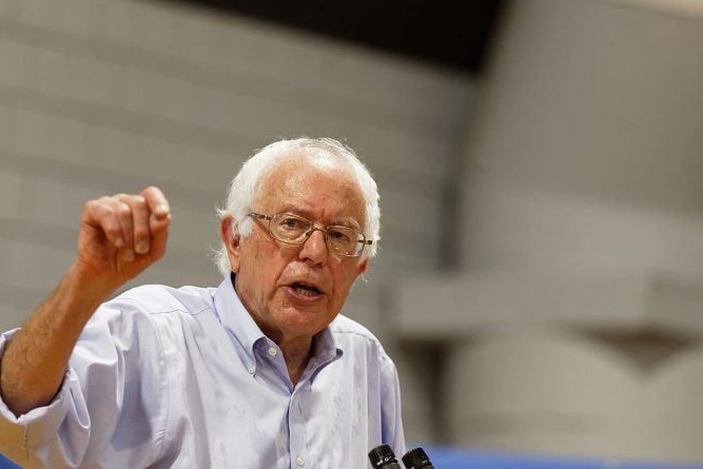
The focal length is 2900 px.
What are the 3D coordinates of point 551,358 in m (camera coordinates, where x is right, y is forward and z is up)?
(0.93, 13.47, -0.58)

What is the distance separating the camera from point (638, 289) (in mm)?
13279

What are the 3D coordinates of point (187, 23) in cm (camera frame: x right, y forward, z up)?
(-76, 1346, 98)

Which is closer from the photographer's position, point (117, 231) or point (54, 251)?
point (117, 231)

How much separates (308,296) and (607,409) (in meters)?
8.47

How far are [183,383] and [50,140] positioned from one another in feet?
26.0

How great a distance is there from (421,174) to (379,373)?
367 inches

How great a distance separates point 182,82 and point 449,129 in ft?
6.90

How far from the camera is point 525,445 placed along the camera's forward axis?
528 inches

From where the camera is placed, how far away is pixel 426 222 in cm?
1484

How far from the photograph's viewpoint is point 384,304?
14331 millimetres

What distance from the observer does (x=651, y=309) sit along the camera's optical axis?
43.5 feet

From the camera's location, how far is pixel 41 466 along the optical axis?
13.9ft

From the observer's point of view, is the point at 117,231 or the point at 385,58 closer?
the point at 117,231

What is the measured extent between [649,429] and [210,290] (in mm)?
8207

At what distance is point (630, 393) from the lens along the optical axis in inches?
526

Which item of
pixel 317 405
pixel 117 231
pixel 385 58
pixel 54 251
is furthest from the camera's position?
pixel 385 58

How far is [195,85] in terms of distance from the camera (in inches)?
532

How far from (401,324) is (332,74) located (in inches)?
51.9

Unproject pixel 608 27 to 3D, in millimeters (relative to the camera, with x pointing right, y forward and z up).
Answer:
(1190, 13444, 956)

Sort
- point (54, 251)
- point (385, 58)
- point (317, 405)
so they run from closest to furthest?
point (317, 405) < point (54, 251) < point (385, 58)

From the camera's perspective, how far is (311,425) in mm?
4994

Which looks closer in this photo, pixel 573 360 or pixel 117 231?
pixel 117 231
